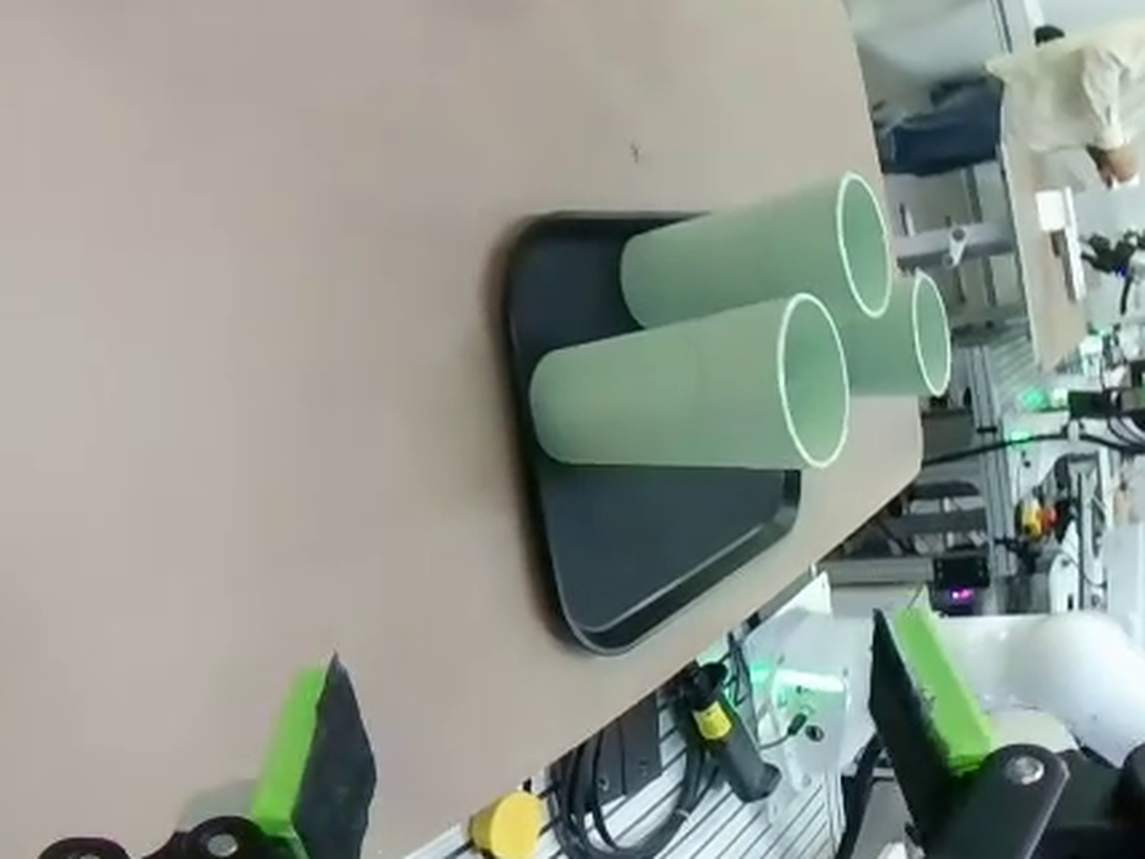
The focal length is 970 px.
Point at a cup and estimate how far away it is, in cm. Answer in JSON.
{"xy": [724, 390], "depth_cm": 45.0}
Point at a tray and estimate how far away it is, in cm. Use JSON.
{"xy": [641, 542], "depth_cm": 60.5}
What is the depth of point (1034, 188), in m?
2.46
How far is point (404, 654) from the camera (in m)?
0.42
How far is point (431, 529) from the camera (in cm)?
45.4
